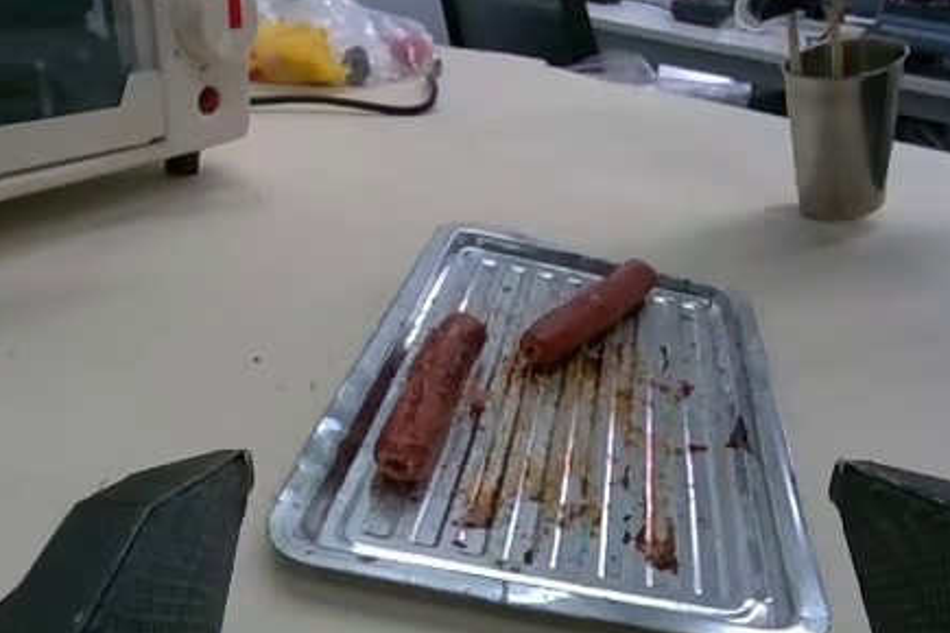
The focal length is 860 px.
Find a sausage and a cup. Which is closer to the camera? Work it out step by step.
Sausage: pixel (420, 420), depth ≈ 25.9 cm
Cup: pixel (841, 114), depth ≈ 47.7 cm
Compare the depths: 25.9 < 47.7
Closer to the camera: sausage
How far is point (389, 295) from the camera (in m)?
0.348
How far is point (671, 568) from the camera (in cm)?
22.9
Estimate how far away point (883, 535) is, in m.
0.092
